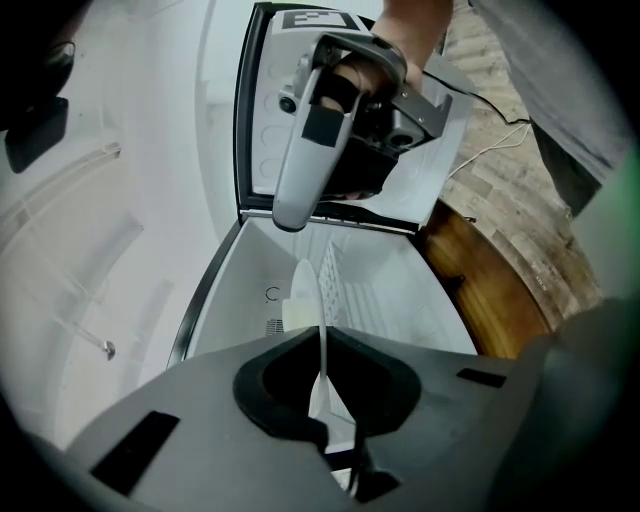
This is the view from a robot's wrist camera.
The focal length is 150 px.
- Does the gap between the lens and the spot at (350, 296) exceed 0.9 meters?
- Nope.
- What distance is the spot at (241, 255) from the camera at? Tell me briefly.
- 0.282 meters from the camera.
- How far into the scene is the spot at (228, 294), counting from the camera? Tell me briefly.
- Around 0.219 meters.
